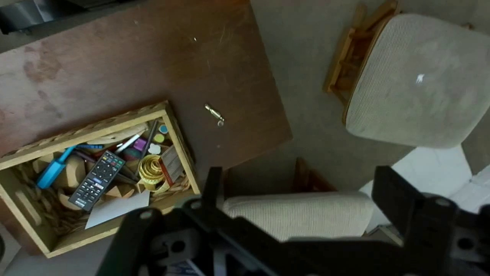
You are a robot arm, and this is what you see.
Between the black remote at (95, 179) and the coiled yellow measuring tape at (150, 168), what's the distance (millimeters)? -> 113 millimeters
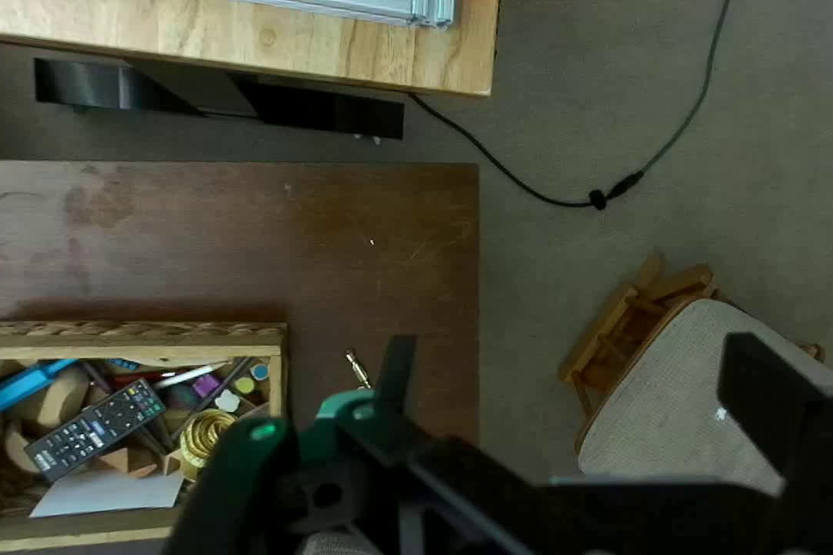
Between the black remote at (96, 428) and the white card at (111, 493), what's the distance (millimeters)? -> 73 millimeters
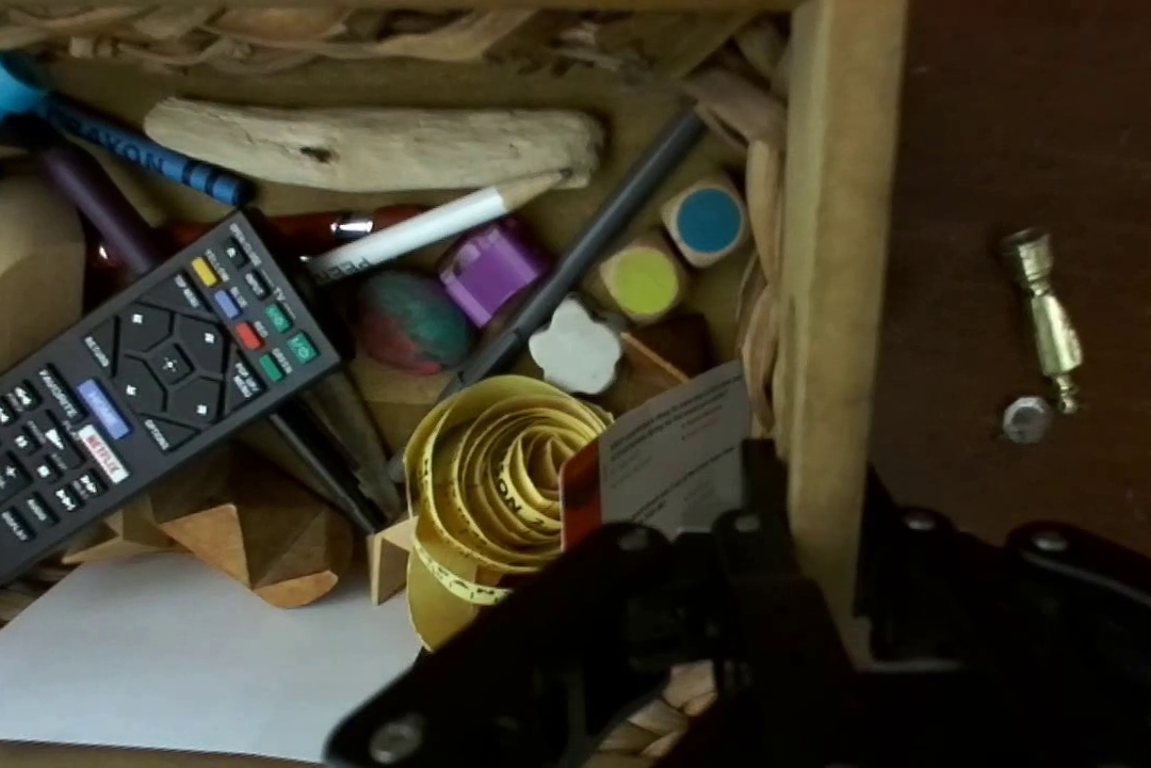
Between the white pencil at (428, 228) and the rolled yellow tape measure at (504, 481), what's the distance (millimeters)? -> 70 millimeters
